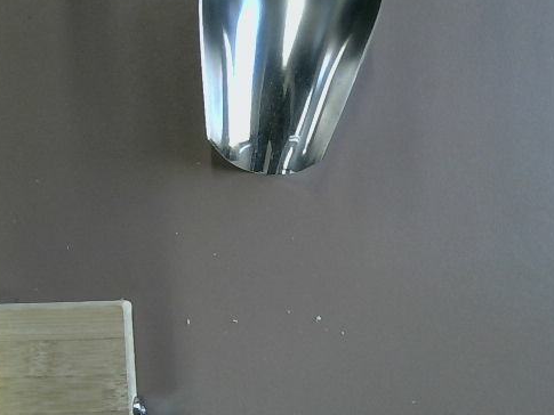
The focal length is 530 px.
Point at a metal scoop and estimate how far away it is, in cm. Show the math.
Position in the image: (287, 66)
Endpoints: (201, 80), (355, 80)
Apparent span = 355 - 201 = 154 px
True span ≈ 8.7 cm
Depth = focal length · true span / apparent span = 530 · 8.7 / 154 = 29.9 cm
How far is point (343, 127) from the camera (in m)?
0.32
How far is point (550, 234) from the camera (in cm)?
32.3
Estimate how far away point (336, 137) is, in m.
0.32
